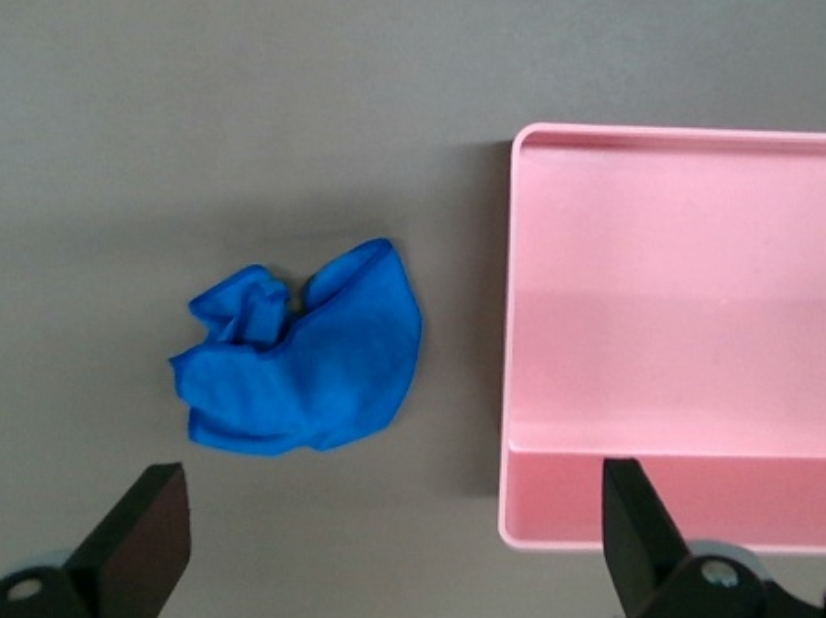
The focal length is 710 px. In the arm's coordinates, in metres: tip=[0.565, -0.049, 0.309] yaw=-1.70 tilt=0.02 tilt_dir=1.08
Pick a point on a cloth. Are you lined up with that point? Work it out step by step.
Cloth: at (278, 381)
Going straight down, the gripper lands at: (429, 252)
Gap right in the image ≈ -0.095 m
Gap up in the image ≈ -0.073 m
Image right, in the arm's axes = (cos(yaw), sin(yaw)) = (cos(-1.70), sin(-1.70)) = (-0.129, -0.992)
Image up, in the arm's axes = (-sin(yaw), cos(yaw)) = (0.992, -0.129)
Move = gap right × image right + gap up × image up = -0.095 × (-0.129, -0.992) + (-0.073) × (0.992, -0.129) = (-0.060, 0.104) m
Target = tip + move = (0.565, -0.049) + (-0.060, 0.104) = (0.505, 0.055) m
Distance to move = √((-0.060)² + 0.104²) = 0.120 m
Lined up (within 0.02 m)? 0.120 ≥ 0.02, so no
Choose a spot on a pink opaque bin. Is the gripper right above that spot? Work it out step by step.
Pink opaque bin: at (775, 318)
Going straight down, the gripper lands at: (429, 252)
Gap right in the image ≈ 0.237 m
Gap up in the image ≈ -0.048 m
Image right, in the arm's axes = (cos(yaw), sin(yaw)) = (cos(-1.70), sin(-1.70)) = (-0.129, -0.992)
Image up, in the arm's axes = (-sin(yaw), cos(yaw)) = (0.992, -0.129)
Move = gap right × image right + gap up × image up = 0.237 × (-0.129, -0.992) + (-0.048) × (0.992, -0.129) = (-0.078, -0.229) m
Target = tip + move = (0.565, -0.049) + (-0.078, -0.229) = (0.487, -0.278) m
Distance to move = √((-0.078)² + (-0.229)²) = 0.242 m
Lined up (within 0.02 m)? 0.242 ≥ 0.02, so no
